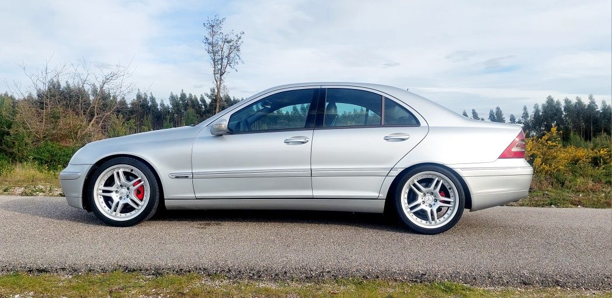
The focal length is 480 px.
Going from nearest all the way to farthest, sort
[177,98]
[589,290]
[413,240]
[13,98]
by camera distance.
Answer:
1. [589,290]
2. [413,240]
3. [13,98]
4. [177,98]

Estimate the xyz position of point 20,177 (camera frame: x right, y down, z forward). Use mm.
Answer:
(-6219, 612, 10484)

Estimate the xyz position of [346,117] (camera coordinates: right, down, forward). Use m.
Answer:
(0.42, -0.32, 4.93)

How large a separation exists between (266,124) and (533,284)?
2.82 m

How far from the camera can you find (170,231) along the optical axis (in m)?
4.65

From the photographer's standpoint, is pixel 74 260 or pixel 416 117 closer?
pixel 74 260

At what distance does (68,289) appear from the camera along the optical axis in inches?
123

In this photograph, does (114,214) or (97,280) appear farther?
(114,214)

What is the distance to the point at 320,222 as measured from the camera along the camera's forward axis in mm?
5141

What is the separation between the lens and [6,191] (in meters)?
8.01

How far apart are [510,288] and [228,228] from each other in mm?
2642

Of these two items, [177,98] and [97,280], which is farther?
[177,98]

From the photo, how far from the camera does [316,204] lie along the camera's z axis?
477cm

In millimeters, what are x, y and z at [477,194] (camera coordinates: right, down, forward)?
(1651, 440, 4637)

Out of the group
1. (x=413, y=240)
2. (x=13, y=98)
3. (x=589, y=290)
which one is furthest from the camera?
(x=13, y=98)

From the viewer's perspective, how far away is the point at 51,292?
10.1 feet

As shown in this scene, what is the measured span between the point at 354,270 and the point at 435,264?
2.12ft

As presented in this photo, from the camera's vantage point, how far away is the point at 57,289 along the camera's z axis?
3139mm

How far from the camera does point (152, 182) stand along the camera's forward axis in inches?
190

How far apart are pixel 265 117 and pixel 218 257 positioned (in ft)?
5.59

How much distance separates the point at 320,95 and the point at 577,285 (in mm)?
2857

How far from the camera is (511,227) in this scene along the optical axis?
199 inches

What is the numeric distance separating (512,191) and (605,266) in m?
1.11
